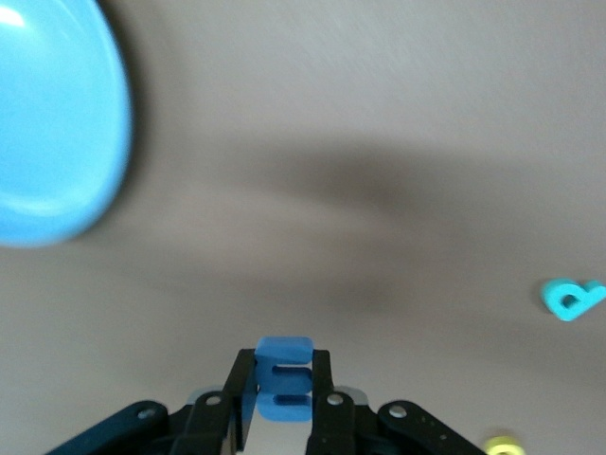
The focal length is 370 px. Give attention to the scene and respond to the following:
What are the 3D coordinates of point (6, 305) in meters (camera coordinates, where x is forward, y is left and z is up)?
(0.301, 0.248, -0.061)

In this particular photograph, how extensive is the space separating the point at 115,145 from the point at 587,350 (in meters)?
0.333

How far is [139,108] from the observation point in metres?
0.229

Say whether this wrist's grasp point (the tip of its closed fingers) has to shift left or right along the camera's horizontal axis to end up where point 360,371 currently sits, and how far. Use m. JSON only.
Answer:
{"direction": "right", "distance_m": 0.051}

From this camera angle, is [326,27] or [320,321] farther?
[320,321]

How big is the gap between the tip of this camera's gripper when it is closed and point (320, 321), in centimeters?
10.2

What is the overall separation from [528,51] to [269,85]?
14.1 centimetres

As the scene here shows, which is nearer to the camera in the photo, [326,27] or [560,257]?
[326,27]

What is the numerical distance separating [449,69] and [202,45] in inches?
5.54

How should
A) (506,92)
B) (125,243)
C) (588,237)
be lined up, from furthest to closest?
(125,243)
(588,237)
(506,92)

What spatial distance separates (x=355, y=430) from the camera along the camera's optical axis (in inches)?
4.06

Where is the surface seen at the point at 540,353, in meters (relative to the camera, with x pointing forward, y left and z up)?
(0.250, -0.161, -0.083)

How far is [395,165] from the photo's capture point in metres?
0.220

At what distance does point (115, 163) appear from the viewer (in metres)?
0.225

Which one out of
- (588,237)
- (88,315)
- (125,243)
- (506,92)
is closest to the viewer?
(506,92)

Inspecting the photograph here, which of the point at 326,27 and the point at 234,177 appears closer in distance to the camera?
the point at 326,27

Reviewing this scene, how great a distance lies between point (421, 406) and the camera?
0.278 metres

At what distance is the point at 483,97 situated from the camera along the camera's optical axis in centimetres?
20.1

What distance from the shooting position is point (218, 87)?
0.219m

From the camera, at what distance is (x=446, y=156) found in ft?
0.704

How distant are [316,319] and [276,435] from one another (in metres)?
0.121

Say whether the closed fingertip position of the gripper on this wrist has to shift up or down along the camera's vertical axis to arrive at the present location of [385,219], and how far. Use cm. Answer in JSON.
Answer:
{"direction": "up", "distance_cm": 7.0}

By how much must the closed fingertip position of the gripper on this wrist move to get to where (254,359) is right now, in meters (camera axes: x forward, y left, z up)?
(-0.013, 0.011, 0.009)

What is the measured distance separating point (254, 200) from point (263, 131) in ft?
0.147

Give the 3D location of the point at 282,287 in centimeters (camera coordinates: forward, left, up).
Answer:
(25.9, 1.6, -3.9)

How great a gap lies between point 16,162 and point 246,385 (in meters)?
0.232

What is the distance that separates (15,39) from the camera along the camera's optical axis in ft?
0.721
